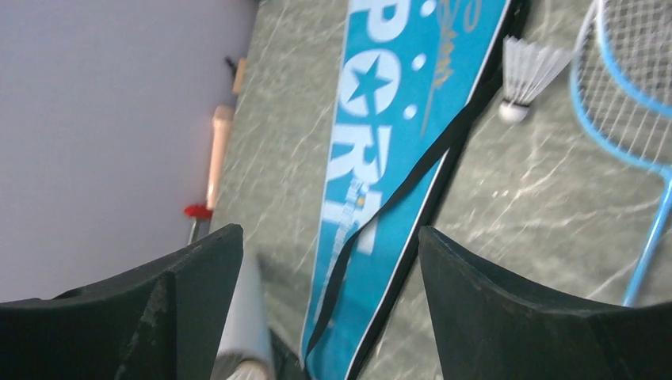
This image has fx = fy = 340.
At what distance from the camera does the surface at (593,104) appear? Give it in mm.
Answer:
Depth: 313 mm.
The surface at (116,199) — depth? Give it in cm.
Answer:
I'd say 68.2 cm.
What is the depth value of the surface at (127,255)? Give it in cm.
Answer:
Approximately 73.3 cm.
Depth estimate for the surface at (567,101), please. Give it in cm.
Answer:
32.9 cm, roughly.
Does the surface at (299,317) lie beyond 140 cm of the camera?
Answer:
no
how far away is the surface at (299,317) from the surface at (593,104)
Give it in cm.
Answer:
I'd say 49.4 cm.
